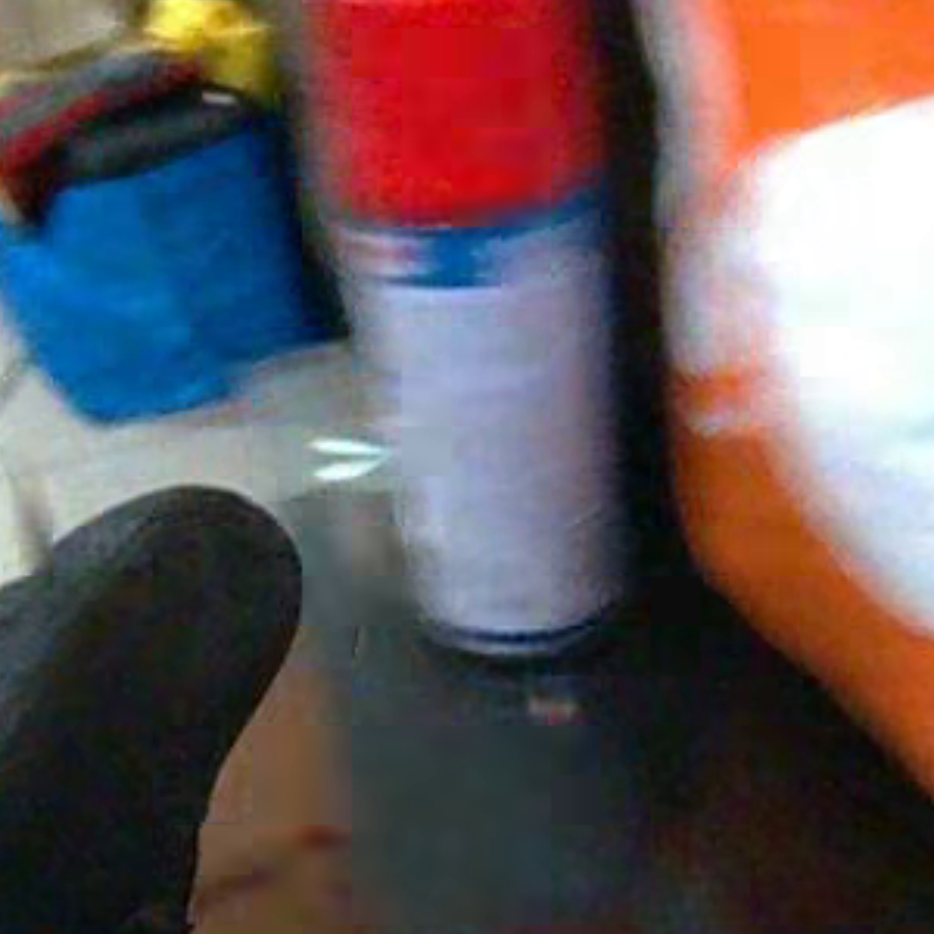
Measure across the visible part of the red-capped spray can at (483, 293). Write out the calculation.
Actual size ~ 6.5 cm
Edges: (353, 305), (607, 282)
Apparent size = sqrt((607 - 353)**2 + (305 - 282)**2) = 255 px
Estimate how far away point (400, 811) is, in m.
0.357
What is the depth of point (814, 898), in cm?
31.8
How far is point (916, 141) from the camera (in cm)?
21.3
